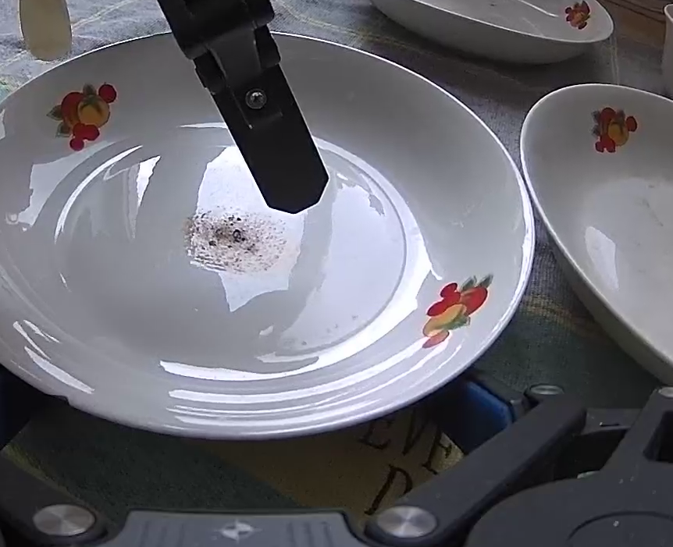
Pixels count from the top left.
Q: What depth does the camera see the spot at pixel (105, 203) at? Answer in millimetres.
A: 184 mm.
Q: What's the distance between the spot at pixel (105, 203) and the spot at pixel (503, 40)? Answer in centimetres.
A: 21 cm.
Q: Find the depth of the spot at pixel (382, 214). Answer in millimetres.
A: 198 mm.
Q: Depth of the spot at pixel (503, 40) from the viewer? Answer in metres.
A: 0.28 m.
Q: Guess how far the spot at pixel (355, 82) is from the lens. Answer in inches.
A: 9 in.
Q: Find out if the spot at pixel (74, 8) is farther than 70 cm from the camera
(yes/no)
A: No.
